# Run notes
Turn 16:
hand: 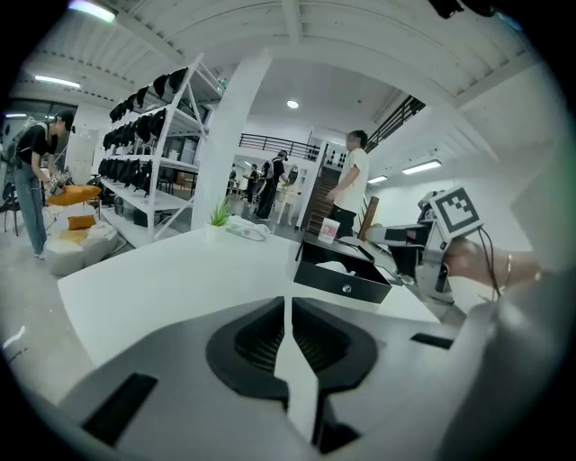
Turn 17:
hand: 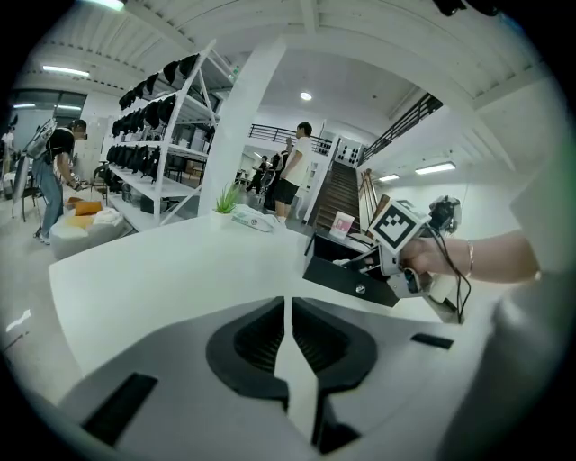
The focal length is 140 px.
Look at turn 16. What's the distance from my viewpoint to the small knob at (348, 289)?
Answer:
0.9 feet
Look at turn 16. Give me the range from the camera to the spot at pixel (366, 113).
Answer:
15.4 feet
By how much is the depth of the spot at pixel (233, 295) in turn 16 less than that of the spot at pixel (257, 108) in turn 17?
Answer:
3.0 feet
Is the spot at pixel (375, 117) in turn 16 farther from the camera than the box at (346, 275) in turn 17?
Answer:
yes
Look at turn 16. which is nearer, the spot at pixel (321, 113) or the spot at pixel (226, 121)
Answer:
the spot at pixel (226, 121)
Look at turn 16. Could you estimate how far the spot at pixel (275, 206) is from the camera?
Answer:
11.4 feet
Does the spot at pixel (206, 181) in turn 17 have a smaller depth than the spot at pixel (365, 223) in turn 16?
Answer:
yes
